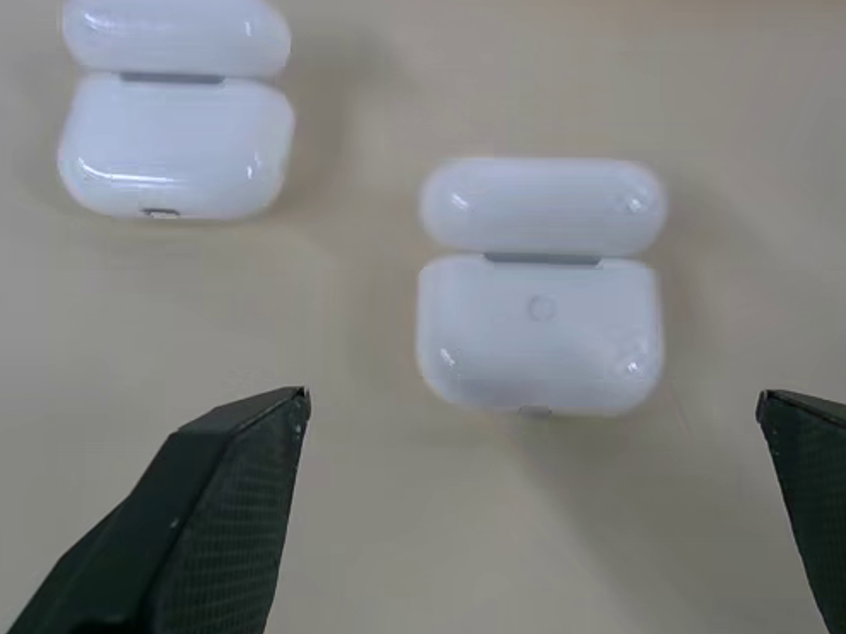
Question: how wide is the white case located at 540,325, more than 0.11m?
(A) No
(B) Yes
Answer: A

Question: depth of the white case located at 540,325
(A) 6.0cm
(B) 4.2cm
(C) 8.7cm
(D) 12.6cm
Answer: D

